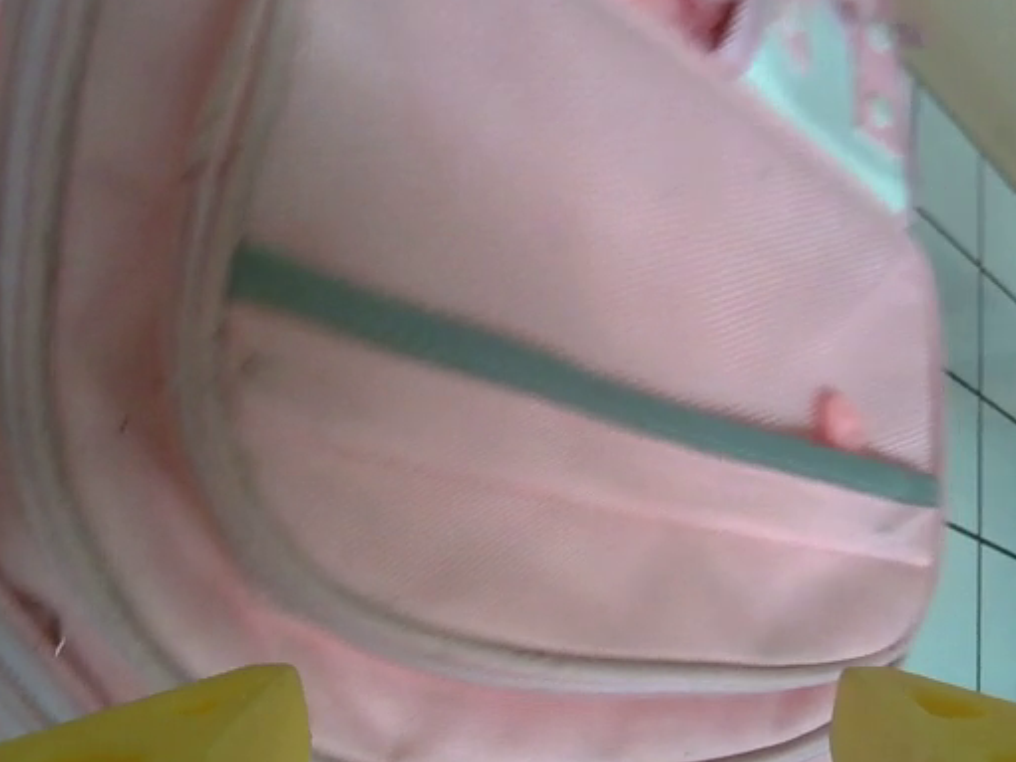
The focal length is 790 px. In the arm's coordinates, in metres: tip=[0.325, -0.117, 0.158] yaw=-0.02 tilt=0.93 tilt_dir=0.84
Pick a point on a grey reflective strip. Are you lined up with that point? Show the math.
Grey reflective strip: pixel (273, 281)
Where the gripper would land, going straight down: (345, 661)
Offset right in the picture ≈ -0.021 m
Offset up in the picture ≈ 0.063 m
Picture right, in the arm's axes = (cos(yaw), sin(yaw)) = (cos(-0.02), sin(-0.02)) = (1.000, -0.020)
Picture up, in the arm's axes = (-sin(yaw), cos(yaw)) = (0.020, 1.000)
Move = offset right × picture right + offset up × picture up = -0.021 × (1.000, -0.020) + 0.063 × (0.020, 1.000) = (-0.020, 0.063) m
Target = tip + move = (0.325, -0.117) + (-0.020, 0.063) = (0.305, -0.054) m
Length of the move = √((-0.020)² + 0.063²) = 0.066 m
Lined up (within 0.02 m)? 0.066 ≥ 0.02, so no
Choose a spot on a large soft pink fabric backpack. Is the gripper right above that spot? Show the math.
Large soft pink fabric backpack: pixel (432, 351)
Where the gripper would land, going straight down: (345, 661)
Offset right in the picture ≈ 0.009 m
Offset up in the picture ≈ 0.056 m
Picture right, in the arm's axes = (cos(yaw), sin(yaw)) = (cos(-0.02), sin(-0.02)) = (1.000, -0.020)
Picture up, in the arm's axes = (-sin(yaw), cos(yaw)) = (0.020, 1.000)
Move = offset right × picture right + offset up × picture up = 0.009 × (1.000, -0.020) + 0.056 × (0.020, 1.000) = (0.010, 0.056) m
Target = tip + move = (0.325, -0.117) + (0.010, 0.056) = (0.335, -0.061) m
Length of the move = √(0.010² + 0.056²) = 0.057 m
Lined up (within 0.02 m)? 0.057 ≥ 0.02, so no
